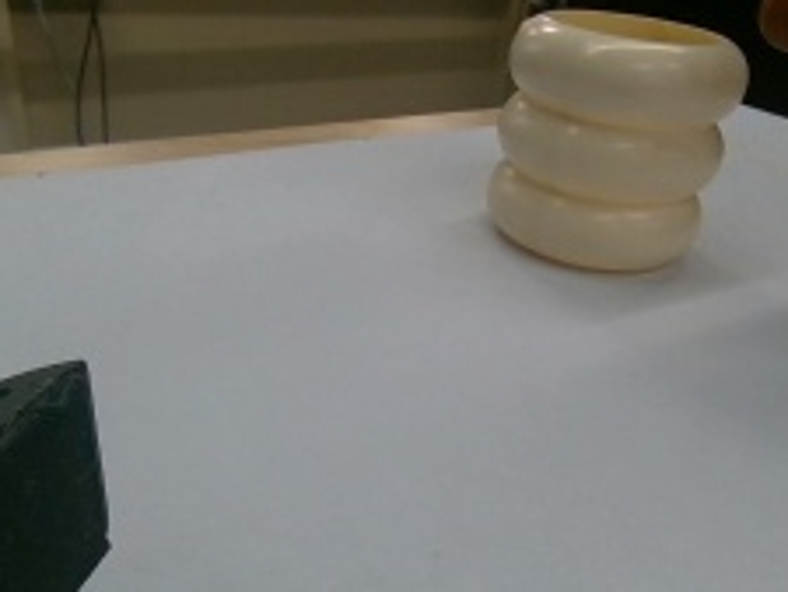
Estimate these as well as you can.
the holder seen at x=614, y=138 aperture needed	10 cm
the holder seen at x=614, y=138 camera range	32 cm
